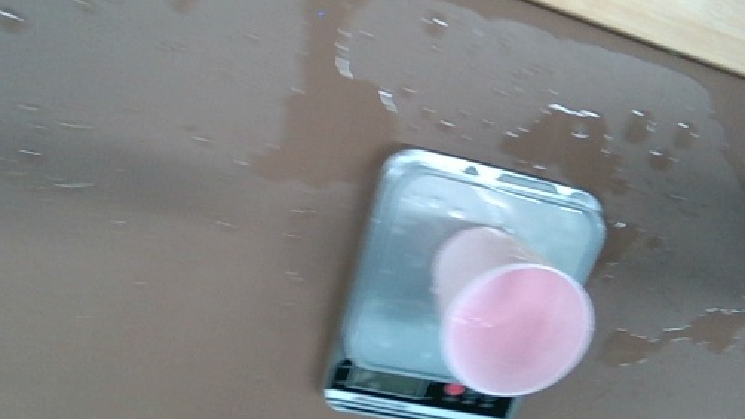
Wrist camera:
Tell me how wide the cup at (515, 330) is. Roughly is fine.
7 cm
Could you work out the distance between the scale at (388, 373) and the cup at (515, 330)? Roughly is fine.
12 cm
